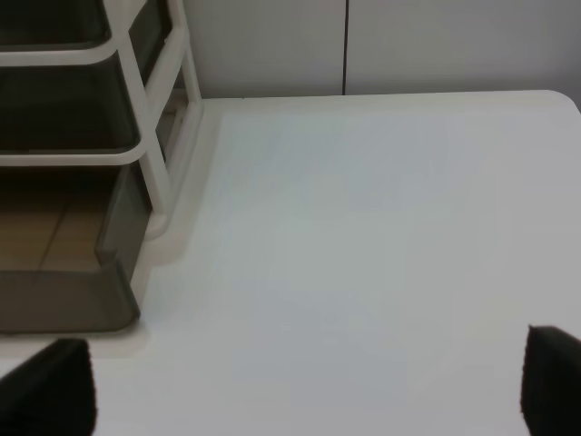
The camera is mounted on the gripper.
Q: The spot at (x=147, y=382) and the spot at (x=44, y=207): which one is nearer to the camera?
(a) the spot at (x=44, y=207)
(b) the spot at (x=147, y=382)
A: b
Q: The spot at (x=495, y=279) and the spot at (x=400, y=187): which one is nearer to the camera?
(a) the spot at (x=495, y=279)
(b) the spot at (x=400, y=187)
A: a
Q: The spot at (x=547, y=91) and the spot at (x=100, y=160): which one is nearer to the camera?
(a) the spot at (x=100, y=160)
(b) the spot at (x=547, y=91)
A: a
